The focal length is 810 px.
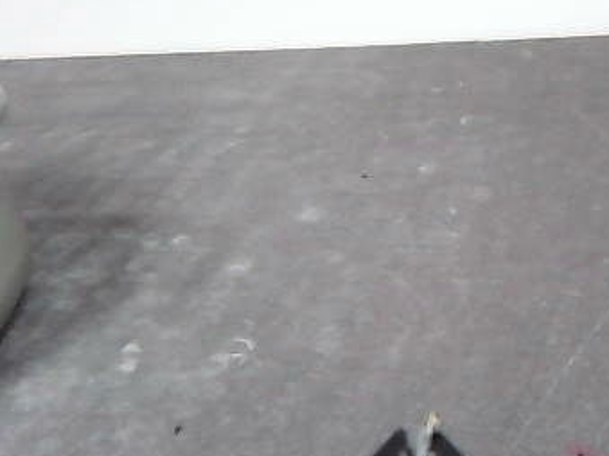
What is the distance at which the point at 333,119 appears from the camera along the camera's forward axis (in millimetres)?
617

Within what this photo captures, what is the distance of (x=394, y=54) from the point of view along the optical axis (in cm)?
74.2

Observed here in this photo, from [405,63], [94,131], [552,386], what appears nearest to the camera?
[552,386]

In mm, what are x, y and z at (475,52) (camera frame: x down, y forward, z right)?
(-154, 713, 150)

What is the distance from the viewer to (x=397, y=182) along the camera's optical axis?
505 mm

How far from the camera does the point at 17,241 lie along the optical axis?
0.409 metres

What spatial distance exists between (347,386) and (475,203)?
17.2 centimetres

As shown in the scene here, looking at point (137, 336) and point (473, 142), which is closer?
point (137, 336)

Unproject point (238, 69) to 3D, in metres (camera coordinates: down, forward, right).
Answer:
(-0.143, 0.762, -0.058)

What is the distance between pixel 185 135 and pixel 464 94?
213 mm

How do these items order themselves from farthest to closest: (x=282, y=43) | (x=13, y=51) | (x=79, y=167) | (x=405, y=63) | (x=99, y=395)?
(x=13, y=51), (x=282, y=43), (x=405, y=63), (x=79, y=167), (x=99, y=395)

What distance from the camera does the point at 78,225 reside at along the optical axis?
1.688 feet

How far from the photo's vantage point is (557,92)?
0.603 m

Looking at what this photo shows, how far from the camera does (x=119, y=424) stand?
0.339 metres

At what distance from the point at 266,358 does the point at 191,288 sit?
81mm

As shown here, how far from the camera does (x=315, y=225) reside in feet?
1.541

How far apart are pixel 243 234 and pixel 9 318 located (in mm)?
127

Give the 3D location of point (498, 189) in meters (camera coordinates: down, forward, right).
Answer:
(-0.024, 0.474, 0.115)

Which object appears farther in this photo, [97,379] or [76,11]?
[76,11]

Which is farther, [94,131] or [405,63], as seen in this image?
[405,63]

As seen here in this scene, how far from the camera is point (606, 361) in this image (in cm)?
32.1

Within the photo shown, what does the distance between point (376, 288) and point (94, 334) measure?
0.137 meters

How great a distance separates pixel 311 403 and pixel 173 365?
0.073 metres
